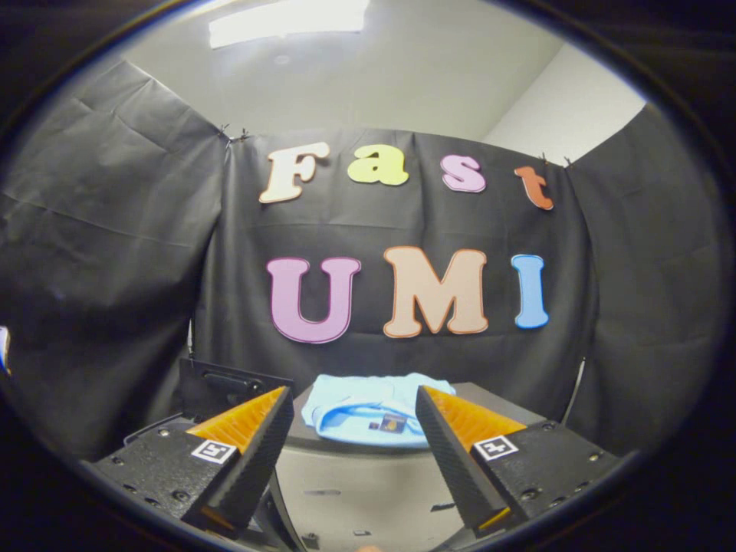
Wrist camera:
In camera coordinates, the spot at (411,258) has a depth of 75 cm.
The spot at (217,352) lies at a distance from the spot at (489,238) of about 101 cm.
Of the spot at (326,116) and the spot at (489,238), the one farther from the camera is the spot at (326,116).
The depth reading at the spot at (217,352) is 69 cm.
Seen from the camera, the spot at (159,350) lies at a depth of 55 cm.
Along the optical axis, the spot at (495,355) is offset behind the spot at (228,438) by 59 cm.
